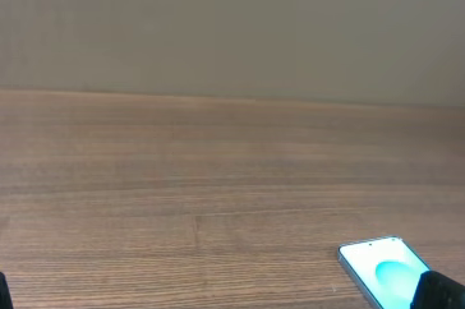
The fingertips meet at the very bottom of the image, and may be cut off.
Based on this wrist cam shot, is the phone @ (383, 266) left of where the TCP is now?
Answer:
No
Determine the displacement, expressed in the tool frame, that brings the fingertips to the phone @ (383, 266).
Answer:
143 mm to the right, 173 mm down, 200 mm forward
